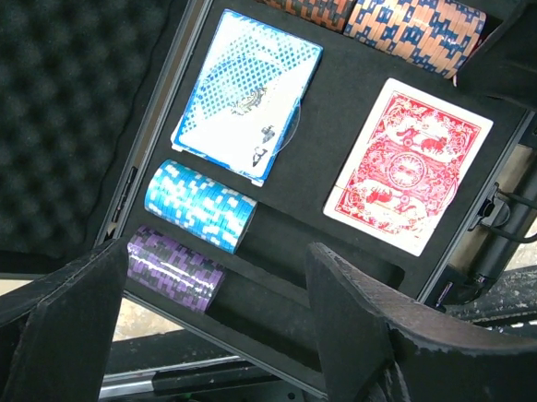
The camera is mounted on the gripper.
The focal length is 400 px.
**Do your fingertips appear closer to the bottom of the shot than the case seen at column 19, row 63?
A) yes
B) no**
A) yes

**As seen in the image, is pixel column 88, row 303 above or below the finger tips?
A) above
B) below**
B) below

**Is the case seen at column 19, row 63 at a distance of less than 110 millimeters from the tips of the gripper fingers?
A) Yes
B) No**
B) No

